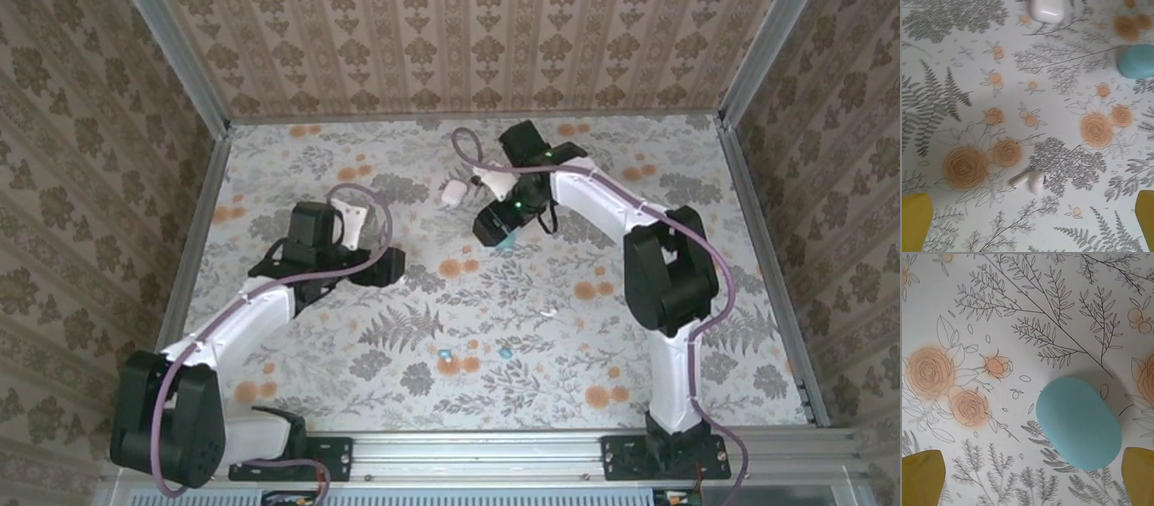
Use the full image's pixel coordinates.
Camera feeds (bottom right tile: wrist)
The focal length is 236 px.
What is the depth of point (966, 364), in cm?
17.6
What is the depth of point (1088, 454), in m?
0.138
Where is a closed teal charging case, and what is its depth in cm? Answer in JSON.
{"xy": [1079, 421], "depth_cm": 13.8}
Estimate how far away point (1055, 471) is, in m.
0.168
